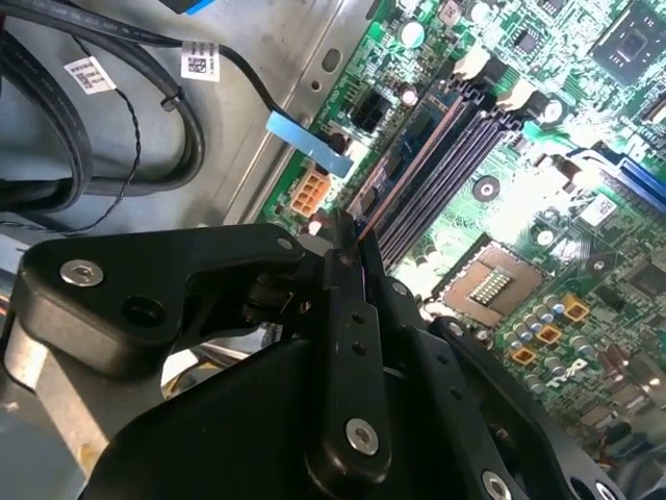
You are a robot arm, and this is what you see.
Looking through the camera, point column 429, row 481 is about 6.7 centimetres away.
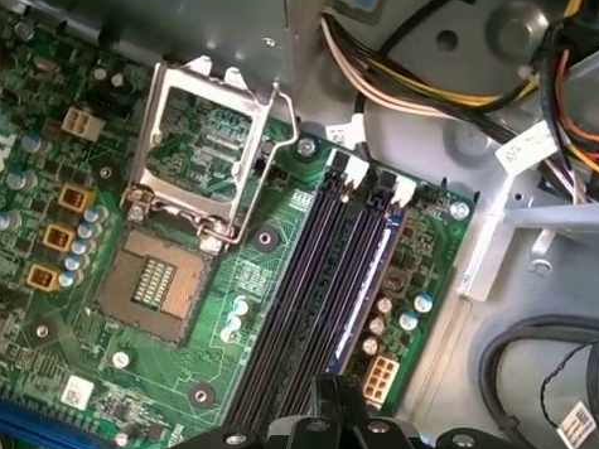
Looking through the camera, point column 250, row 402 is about 21.1 centimetres away.
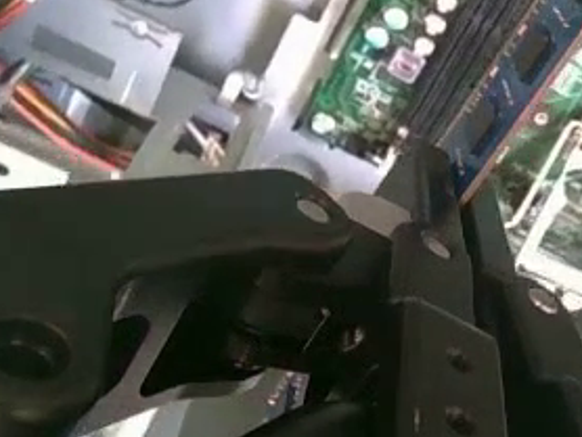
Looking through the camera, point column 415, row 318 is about 9.5 centimetres away.
